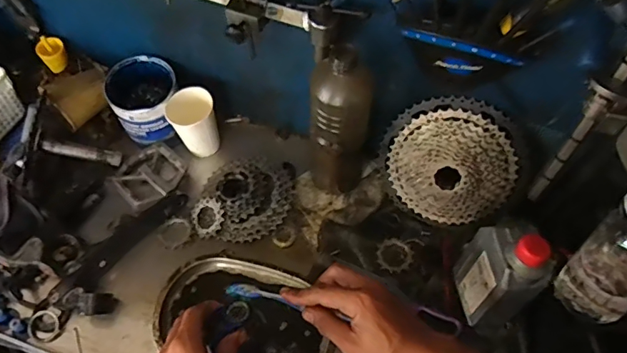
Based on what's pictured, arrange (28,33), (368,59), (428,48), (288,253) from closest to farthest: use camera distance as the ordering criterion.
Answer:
1. (428,48)
2. (368,59)
3. (288,253)
4. (28,33)

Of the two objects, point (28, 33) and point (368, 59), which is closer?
point (368, 59)

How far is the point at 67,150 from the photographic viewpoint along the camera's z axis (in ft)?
2.25

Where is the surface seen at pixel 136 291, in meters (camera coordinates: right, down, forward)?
(-0.239, 0.155, 0.637)

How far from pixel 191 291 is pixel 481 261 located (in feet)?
1.19

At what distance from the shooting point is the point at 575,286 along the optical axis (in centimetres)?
56.2

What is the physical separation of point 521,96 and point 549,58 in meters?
0.07

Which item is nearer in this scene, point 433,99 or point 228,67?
point 433,99

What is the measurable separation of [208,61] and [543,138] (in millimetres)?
472

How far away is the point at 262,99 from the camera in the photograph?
736 millimetres

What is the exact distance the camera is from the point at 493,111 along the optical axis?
590 mm

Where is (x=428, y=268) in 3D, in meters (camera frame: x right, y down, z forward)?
(0.159, 0.127, 0.654)

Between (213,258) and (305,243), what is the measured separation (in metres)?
0.13

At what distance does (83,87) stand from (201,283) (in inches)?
13.74

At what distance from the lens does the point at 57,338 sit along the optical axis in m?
0.59

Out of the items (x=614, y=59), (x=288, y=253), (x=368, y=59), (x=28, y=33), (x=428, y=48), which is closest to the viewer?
(x=614, y=59)

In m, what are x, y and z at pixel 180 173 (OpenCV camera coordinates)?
(-0.201, -0.004, 0.716)

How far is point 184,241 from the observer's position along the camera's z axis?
0.66 metres

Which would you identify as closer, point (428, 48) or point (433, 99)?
point (428, 48)

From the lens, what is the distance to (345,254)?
652 mm

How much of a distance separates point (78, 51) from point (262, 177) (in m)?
0.39

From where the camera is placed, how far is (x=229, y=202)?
665 mm

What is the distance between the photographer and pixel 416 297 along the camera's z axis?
61.4cm
